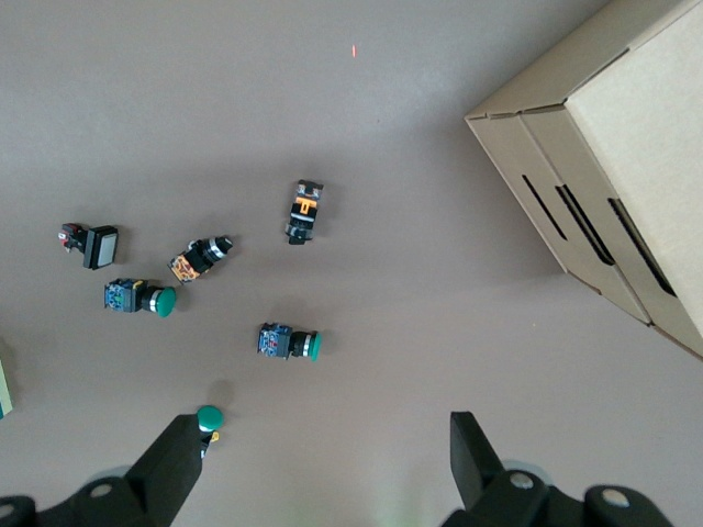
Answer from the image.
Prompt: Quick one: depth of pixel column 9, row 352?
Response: roughly 581 millimeters

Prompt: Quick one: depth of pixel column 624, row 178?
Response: roughly 267 millimeters

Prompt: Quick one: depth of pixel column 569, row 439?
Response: roughly 626 millimeters

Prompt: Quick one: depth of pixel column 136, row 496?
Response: roughly 108 millimeters

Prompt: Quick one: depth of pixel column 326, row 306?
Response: roughly 562 millimeters

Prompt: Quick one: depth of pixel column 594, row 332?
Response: roughly 574 millimeters

